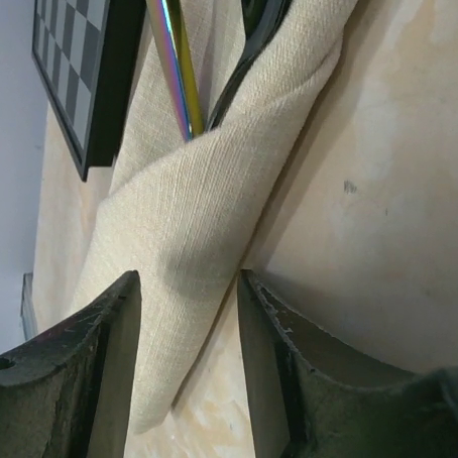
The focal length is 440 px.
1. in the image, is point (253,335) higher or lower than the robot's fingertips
Lower.
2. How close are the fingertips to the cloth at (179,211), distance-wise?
About 0.025 meters.
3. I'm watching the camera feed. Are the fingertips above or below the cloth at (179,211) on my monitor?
Below.
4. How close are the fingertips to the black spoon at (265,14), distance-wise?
About 0.085 meters.
